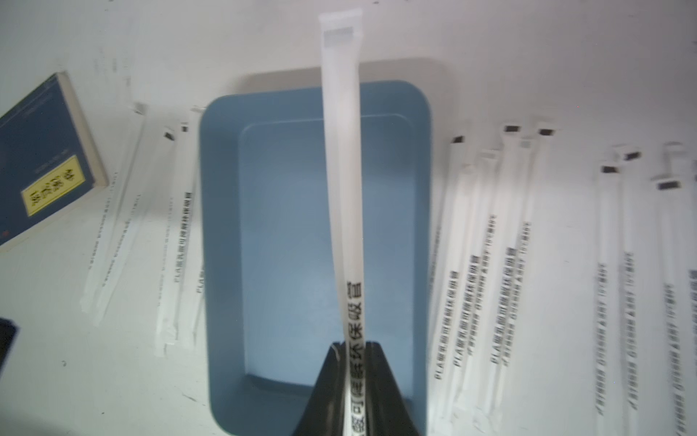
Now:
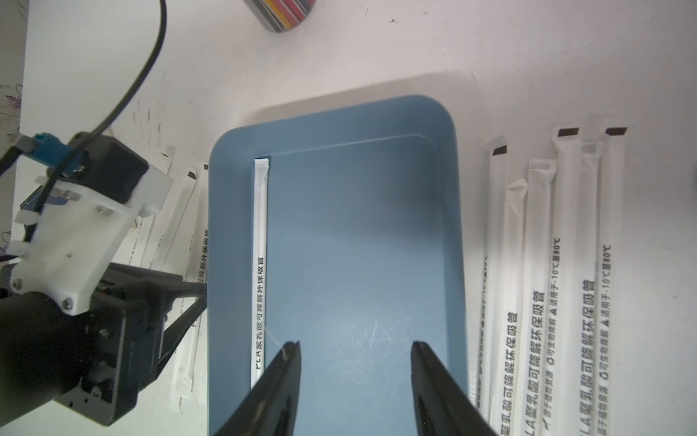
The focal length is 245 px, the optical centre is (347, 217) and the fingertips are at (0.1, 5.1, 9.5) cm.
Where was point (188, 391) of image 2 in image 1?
[172, 339]
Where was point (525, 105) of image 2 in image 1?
[483, 101]
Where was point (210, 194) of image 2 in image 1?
[200, 159]
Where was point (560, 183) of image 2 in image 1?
[501, 170]
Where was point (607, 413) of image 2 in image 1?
[511, 342]
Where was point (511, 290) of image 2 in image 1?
[455, 254]
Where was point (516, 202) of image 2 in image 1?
[466, 184]
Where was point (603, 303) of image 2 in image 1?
[519, 265]
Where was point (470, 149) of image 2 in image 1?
[440, 132]
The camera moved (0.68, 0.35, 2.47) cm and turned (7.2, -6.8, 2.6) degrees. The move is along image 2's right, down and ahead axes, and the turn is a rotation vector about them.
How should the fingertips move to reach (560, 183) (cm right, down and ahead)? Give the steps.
Same point in image 1: (501, 170)
Lens distortion: small
Corrected for the turn = (501, 170) rotated by (-7.2, 6.8, -2.6) degrees = (540, 191)
Shift in x = 540 - 560 = -20 px
Pixels from centre = 540 - 347 = 193 px
Depth = (focal length * move right - pixels from centre * move ahead) / shift = (245 * 0.68 - 193 * 2.47) / (-20) = (166.6 - 476.71) / (-20) = -310.11 / (-20) = 15.5 cm
Right of the camera ≈ 13.5 cm
Down from the camera ≈ -2.0 cm
From the fingertips = (right, down, depth) - fingertips = (13.5, -2.0, 15.5) - (0.1, 5.1, 9.5) = (13.4, -7.1, 6.0) cm
Would closing now pinch that exact spot? no
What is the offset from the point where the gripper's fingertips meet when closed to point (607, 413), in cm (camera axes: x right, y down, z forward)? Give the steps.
Same point in image 1: (511, 342)
Lens distortion: small, but non-square pixels can throw off triangulation
Estimated depth ≈ 14.6 cm
Right of the camera ≈ 15.6 cm
Down from the camera ≈ 10.9 cm
From the fingertips = (right, down, depth) - fingertips = (15.6, 10.9, 14.6) - (0.1, 5.1, 9.5) = (15.5, 5.8, 5.1) cm
Would closing now pinch that exact spot? no
